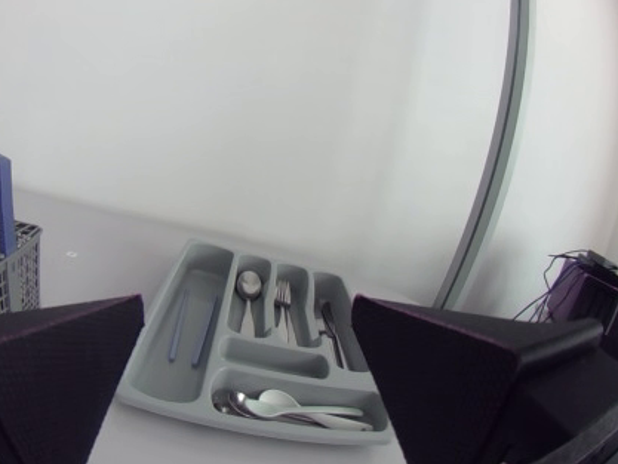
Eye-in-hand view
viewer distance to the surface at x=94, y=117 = 645 mm
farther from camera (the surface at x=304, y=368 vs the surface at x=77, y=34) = The surface at x=77, y=34
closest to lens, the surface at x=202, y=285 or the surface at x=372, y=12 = The surface at x=202, y=285
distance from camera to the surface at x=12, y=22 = 489 mm
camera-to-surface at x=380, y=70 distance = 764 mm
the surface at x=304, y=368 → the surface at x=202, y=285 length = 242 mm
